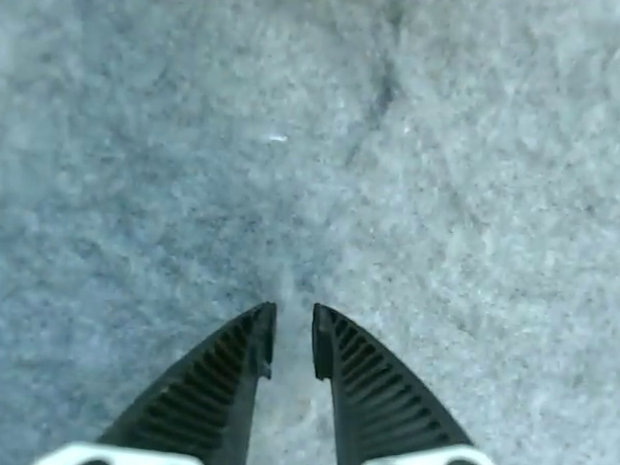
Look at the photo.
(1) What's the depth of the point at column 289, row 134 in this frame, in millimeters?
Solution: 134 millimeters.
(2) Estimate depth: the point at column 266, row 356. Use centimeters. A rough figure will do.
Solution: It's about 11 centimeters away.
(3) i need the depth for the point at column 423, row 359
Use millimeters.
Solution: Somewhere near 136 millimeters.
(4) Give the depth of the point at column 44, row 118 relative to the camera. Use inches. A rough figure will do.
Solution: Close to 5 inches.
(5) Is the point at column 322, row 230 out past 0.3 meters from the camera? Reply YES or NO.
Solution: NO
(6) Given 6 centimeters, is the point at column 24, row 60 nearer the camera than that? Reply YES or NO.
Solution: NO
